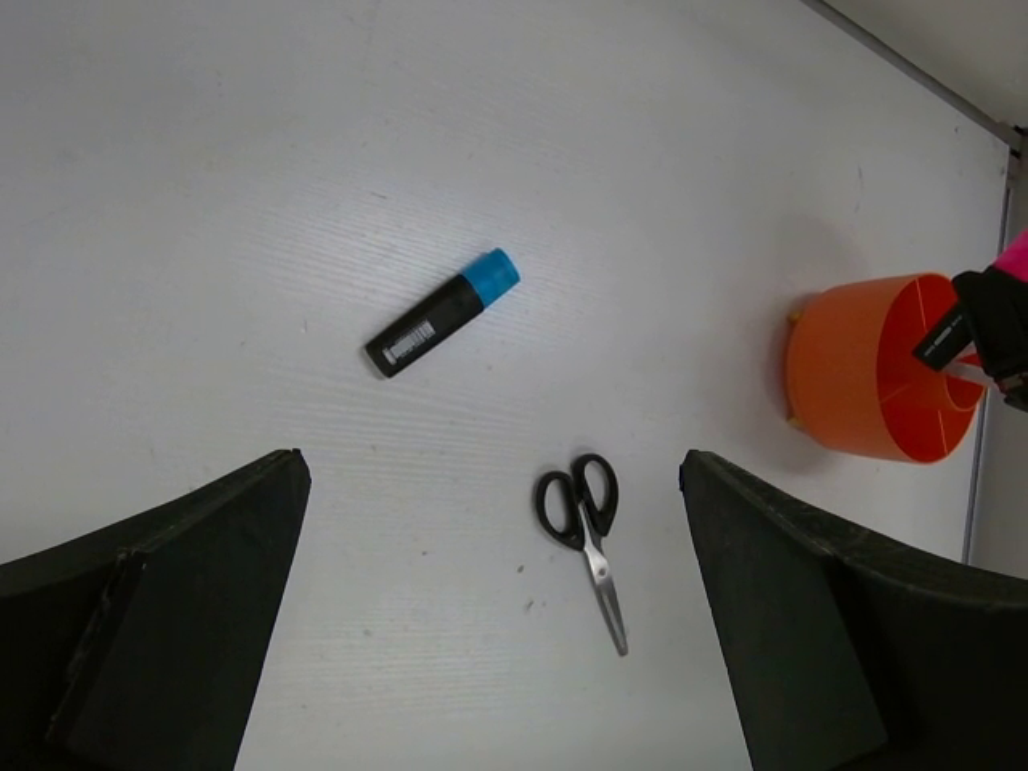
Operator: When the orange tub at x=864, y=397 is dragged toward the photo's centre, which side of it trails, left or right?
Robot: right
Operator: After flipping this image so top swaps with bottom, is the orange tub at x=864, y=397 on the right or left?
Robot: right
